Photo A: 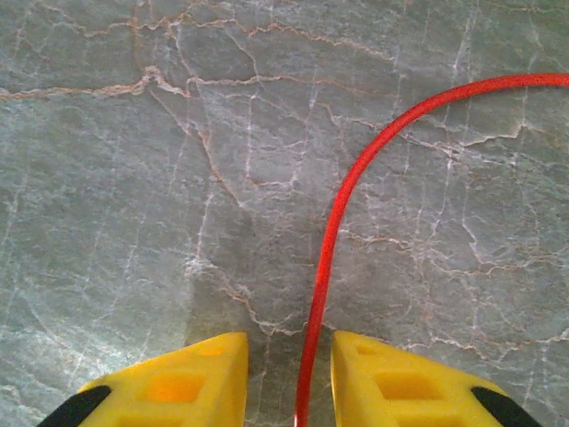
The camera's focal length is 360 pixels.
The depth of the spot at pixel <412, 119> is 10.0 cm.
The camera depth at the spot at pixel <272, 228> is 9.8 cm.
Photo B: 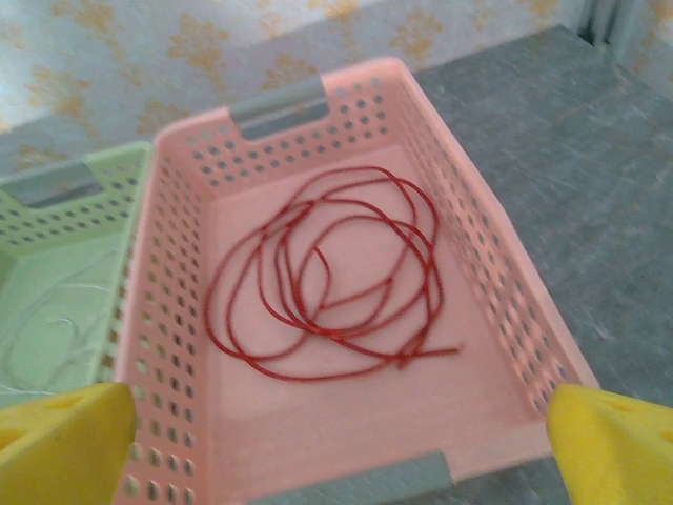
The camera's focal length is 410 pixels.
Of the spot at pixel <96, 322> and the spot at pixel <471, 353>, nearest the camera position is the spot at pixel <471, 353>.
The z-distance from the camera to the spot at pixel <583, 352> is 24.3 cm.
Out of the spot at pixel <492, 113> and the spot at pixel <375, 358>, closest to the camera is the spot at pixel <375, 358>.
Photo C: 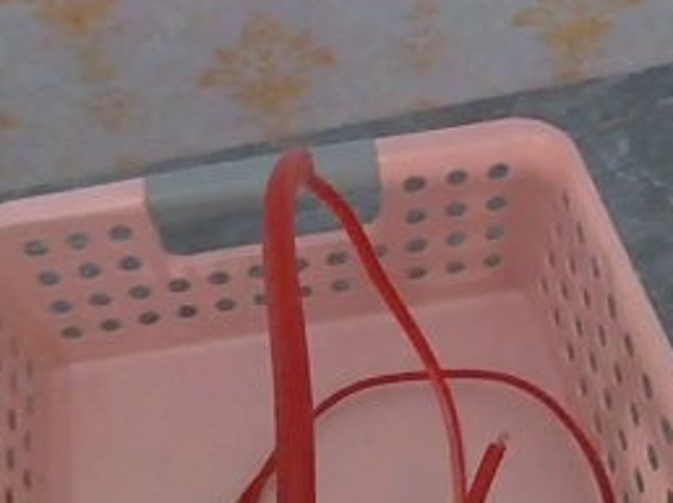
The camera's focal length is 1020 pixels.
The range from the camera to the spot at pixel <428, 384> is 38.0 cm.
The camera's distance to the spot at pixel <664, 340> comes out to 29.3 cm.
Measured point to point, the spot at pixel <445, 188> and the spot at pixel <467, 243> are 3.1 cm apart.
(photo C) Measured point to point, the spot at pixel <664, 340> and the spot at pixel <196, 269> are 16.4 cm apart.
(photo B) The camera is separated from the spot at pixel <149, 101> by 42.1 cm.
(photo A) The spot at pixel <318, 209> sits 9.8 cm from the camera.
